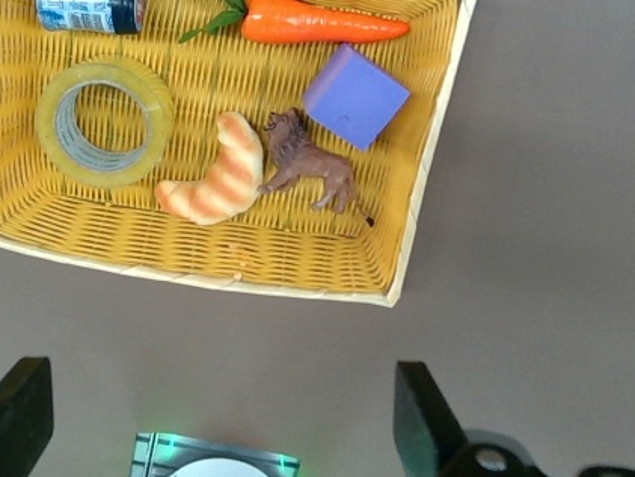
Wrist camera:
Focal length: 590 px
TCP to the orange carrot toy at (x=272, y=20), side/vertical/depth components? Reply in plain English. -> The arm brings its fingertips to the orange carrot toy at (x=272, y=20) by translating the gripper 1.8 cm right, 13.8 cm up and 33.4 cm forward.
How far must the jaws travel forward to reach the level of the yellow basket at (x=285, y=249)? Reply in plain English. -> Projected onto the approach axis, the distance from the fingertips to the yellow basket at (x=285, y=249) comes to 39.2 cm.
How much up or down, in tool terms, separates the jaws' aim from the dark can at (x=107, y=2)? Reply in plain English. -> The TCP, moving up or down in the tool frame to center on the dark can at (x=107, y=2), needs to go 15.1 cm up.
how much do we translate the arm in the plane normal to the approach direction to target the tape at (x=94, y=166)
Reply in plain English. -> Pointing the fingers straight at the tape at (x=94, y=166) calls for a shift of 13.9 cm left and 1.5 cm up.
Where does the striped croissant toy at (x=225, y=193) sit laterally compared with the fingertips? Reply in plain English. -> The lateral offset of the striped croissant toy at (x=225, y=193) from the gripper fingertips is 2.4 cm left.
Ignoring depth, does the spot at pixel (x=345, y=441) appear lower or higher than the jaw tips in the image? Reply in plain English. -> In the image, the spot at pixel (x=345, y=441) appears lower than the jaw tips.
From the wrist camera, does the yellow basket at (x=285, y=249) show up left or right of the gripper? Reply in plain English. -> To reach the yellow basket at (x=285, y=249), the hand has to go right.
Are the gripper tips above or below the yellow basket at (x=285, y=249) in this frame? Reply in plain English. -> The gripper tips appear below the yellow basket at (x=285, y=249) in the frame.
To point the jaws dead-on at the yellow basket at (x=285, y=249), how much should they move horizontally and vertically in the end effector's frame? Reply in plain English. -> The alignment correction needed for the yellow basket at (x=285, y=249) in the tool frame is 3.2 cm right and 7.0 cm down.
